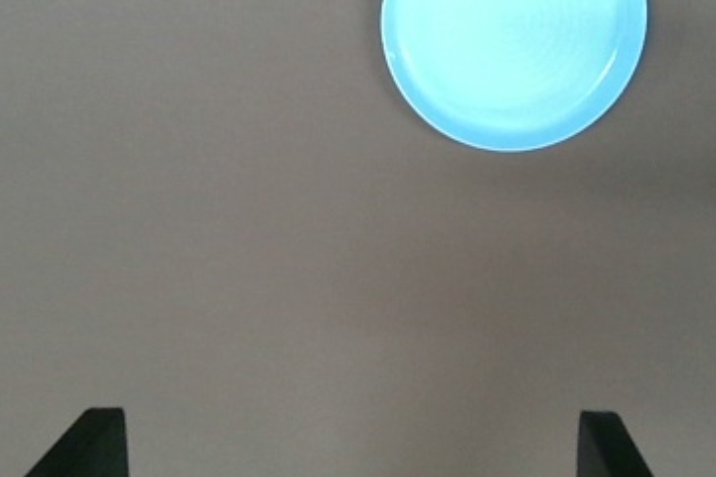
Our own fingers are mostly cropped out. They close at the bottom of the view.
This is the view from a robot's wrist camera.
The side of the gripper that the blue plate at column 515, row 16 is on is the right.
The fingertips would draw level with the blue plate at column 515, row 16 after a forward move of 15.6 inches.
